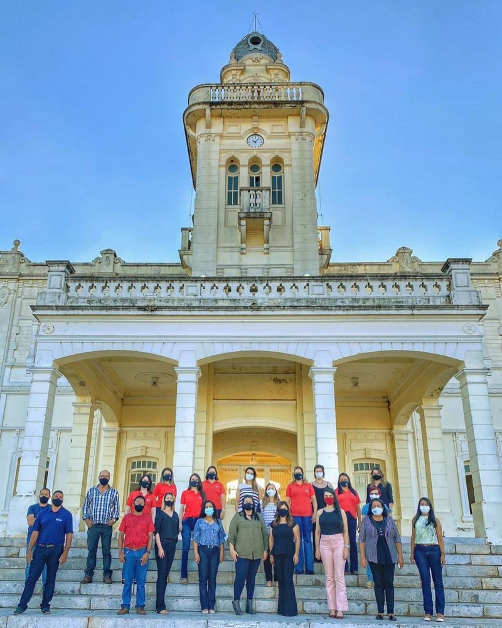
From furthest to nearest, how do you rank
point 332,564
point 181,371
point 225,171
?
point 225,171 → point 181,371 → point 332,564

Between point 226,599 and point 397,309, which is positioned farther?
point 397,309

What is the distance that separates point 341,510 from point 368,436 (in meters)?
9.19

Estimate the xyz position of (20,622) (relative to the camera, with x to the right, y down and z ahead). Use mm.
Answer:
(-2928, 3916, 7371)

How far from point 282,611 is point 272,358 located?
8.78 m

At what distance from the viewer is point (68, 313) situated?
13602 mm

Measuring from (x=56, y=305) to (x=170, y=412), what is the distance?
5856 mm

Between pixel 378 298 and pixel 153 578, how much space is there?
7.86 m

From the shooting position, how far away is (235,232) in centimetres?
1881

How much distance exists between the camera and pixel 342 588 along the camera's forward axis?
7.79 metres

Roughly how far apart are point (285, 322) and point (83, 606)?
24.1 ft

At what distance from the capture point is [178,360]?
13.4 meters

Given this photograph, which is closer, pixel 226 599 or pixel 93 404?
pixel 226 599

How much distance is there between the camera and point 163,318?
13.6 metres

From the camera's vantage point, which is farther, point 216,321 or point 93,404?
point 93,404

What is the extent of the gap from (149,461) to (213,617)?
10.5m

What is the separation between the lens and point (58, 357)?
43.8ft

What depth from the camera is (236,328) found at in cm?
1358

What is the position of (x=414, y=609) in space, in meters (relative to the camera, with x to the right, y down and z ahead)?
(2.32, 4.19, 8.24)

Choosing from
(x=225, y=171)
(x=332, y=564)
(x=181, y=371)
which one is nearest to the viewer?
(x=332, y=564)

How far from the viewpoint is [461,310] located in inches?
526

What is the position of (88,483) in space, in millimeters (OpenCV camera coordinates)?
(-5142, 5340, 18328)

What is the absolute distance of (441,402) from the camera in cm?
2045
